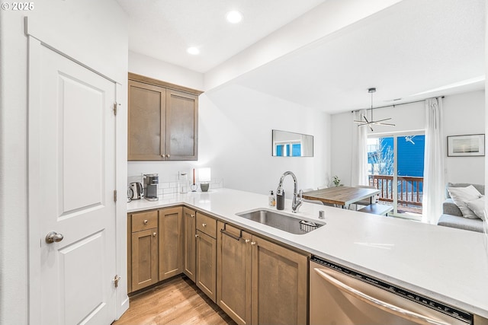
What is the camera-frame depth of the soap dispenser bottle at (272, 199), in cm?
205.1
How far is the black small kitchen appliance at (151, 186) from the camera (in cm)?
249.4
